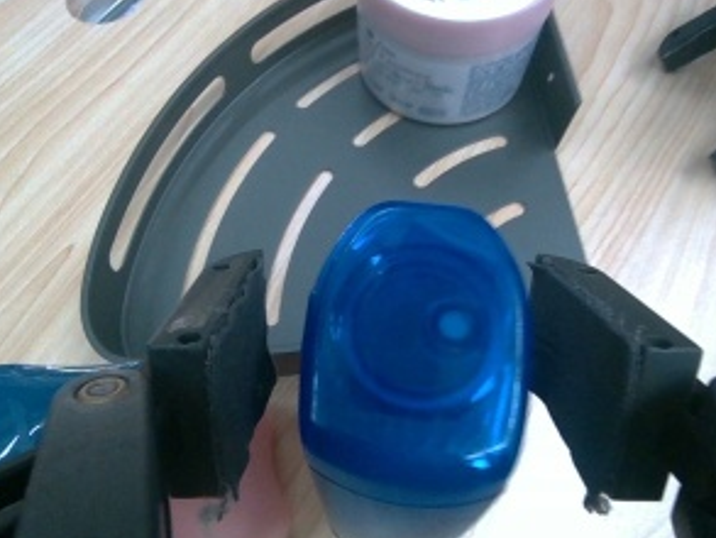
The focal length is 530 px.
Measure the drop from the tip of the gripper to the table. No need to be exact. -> approx. 13 centimetres
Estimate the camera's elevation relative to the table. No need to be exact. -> approx. 24 centimetres
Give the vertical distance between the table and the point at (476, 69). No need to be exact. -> approx. 4 centimetres
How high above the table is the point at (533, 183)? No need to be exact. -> approx. 0 centimetres
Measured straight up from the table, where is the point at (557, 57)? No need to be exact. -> approx. 4 centimetres
